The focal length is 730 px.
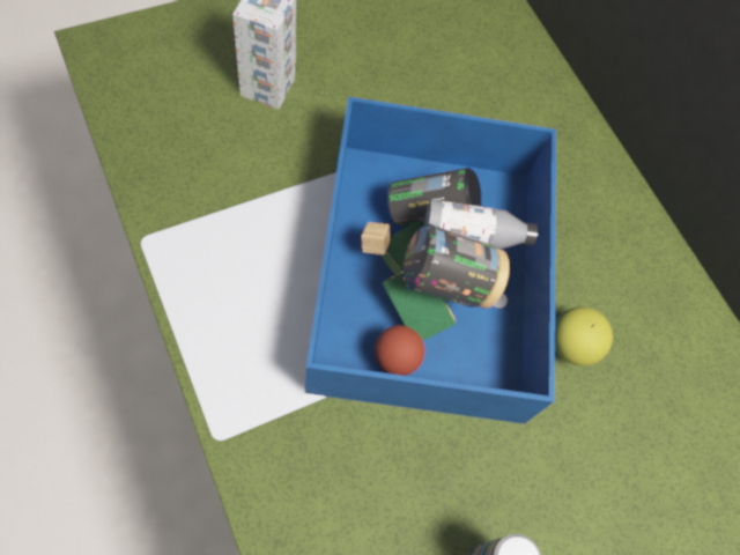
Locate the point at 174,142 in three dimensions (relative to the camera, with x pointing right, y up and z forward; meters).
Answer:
(-0.298, 0.205, 1.107)

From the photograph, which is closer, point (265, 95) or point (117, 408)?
point (265, 95)

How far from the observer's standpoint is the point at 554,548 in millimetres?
922

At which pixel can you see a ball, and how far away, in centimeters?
(399, 350), 92.4 centimeters

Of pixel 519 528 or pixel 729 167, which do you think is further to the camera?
pixel 729 167

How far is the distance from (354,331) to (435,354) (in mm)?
117

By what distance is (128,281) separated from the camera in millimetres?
1736

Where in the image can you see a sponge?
[419,309]

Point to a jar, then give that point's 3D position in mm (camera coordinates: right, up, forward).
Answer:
[454, 267], at (104, 12, 890)

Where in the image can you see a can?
(428,189)

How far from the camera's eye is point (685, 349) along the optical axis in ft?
3.456

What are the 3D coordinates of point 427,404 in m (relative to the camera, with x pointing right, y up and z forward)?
(0.074, -0.165, 0.948)

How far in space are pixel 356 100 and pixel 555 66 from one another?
41.6 centimetres

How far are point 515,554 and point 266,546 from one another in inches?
11.91

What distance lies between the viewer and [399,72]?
3.956ft

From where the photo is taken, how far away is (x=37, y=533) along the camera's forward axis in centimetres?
149.4

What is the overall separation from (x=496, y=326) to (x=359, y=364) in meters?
0.206

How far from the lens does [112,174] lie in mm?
1074

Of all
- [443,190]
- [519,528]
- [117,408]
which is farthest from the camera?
[117,408]

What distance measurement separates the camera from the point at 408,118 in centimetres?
104.6

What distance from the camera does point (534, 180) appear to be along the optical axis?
1095 millimetres
